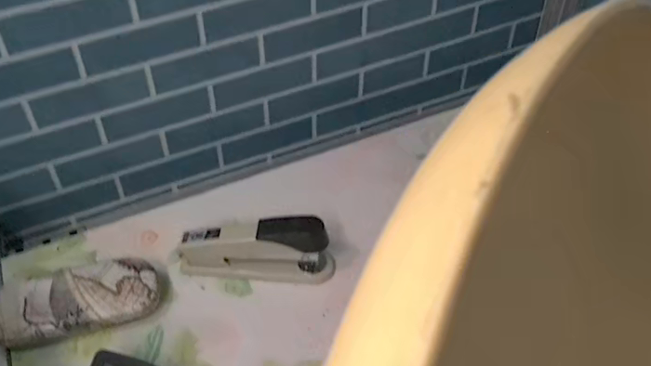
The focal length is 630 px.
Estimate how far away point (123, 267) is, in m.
0.600
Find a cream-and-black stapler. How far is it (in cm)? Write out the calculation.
Pixel: (278, 248)
Edge pixels: (177, 249), (328, 249)
Size in pixels = 328 - 177 = 151 px
Physical size ≈ 14.9 cm
Depth = focal length × physical size / size in pixels = 630 × 14.9 / 151 = 62.2 cm
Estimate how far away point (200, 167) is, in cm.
77.0
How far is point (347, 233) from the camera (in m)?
0.661
